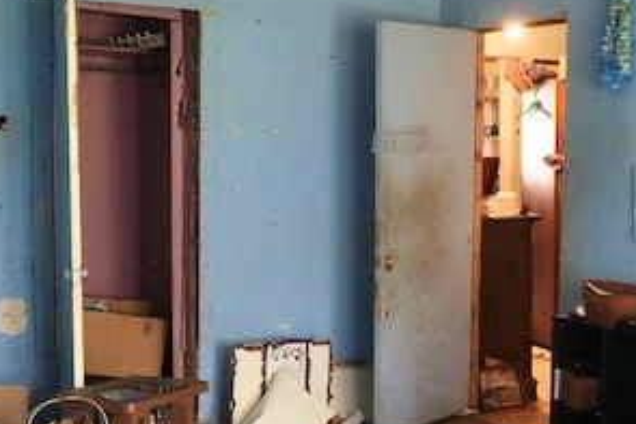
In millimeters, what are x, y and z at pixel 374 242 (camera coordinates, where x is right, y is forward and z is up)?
(293, 5370, -159)

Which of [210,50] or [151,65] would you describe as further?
[151,65]

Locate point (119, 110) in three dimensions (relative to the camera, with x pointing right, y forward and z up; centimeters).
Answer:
(-121, 634, 62)

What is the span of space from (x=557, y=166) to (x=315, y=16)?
2.55 meters

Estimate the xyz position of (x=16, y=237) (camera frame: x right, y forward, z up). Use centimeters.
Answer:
(-141, 483, -12)

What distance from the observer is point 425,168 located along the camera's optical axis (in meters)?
5.32

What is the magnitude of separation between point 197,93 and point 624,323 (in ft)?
7.85

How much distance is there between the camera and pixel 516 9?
17.3ft

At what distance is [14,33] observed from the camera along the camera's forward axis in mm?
4790

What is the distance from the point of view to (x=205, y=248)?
5.26 metres

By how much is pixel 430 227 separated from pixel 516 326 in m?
1.03

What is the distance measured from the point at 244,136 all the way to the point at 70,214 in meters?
1.30

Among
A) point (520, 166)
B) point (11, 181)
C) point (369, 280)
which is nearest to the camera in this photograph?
point (11, 181)

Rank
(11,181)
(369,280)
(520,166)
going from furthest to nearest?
1. (520,166)
2. (369,280)
3. (11,181)

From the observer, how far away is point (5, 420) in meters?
4.49

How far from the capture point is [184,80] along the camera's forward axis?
17.2 ft

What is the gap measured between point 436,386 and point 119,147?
2450 mm

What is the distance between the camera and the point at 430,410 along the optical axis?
17.7 ft

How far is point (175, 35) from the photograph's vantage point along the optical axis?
525 centimetres

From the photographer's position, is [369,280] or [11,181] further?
[369,280]

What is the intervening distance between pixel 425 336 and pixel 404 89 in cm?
128

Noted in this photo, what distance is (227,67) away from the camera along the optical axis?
527 cm
